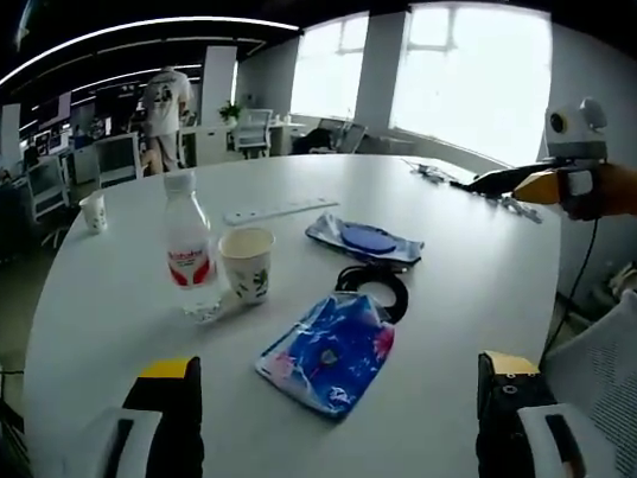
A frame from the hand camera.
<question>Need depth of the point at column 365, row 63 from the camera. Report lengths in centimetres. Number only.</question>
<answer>265.6</answer>
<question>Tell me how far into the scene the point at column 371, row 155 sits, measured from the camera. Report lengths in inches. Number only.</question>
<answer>55.6</answer>
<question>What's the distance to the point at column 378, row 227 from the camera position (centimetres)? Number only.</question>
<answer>54.9</answer>
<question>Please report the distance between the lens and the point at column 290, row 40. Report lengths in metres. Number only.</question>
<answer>3.652</answer>
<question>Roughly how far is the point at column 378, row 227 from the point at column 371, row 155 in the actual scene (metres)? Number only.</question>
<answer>0.999</answer>
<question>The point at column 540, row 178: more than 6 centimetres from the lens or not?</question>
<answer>Yes</answer>
